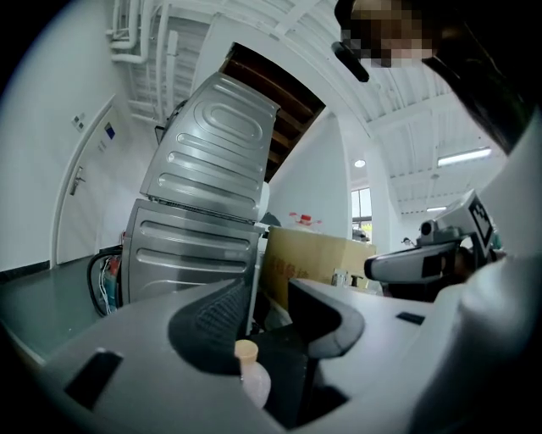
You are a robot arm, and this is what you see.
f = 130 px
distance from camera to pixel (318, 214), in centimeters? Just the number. 123.7
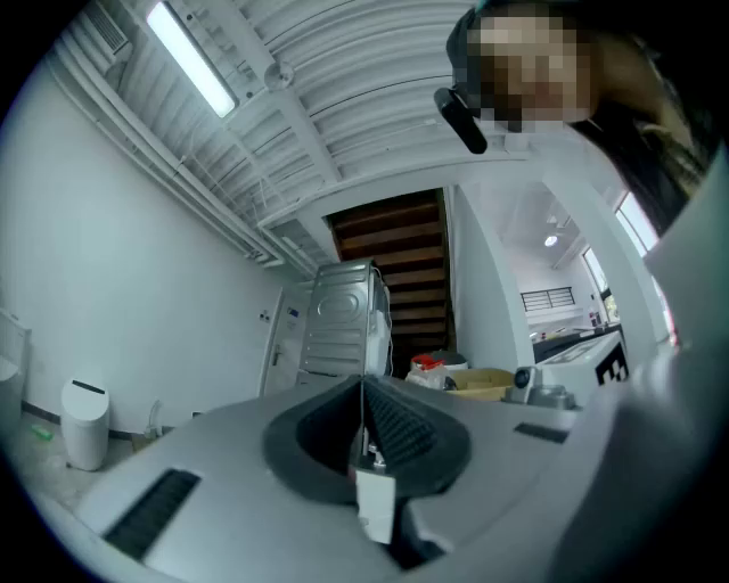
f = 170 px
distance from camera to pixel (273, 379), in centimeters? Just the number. 225.8
